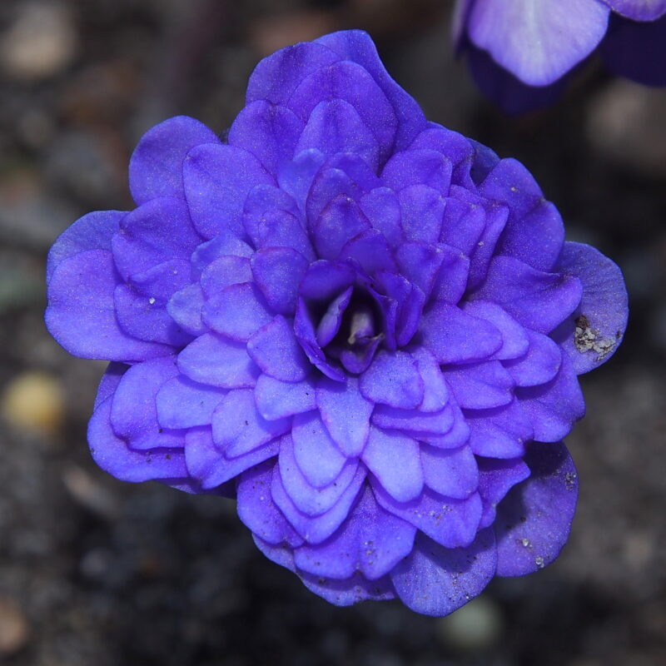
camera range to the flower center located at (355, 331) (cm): 5
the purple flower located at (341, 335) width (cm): 2
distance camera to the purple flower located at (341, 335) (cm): 5
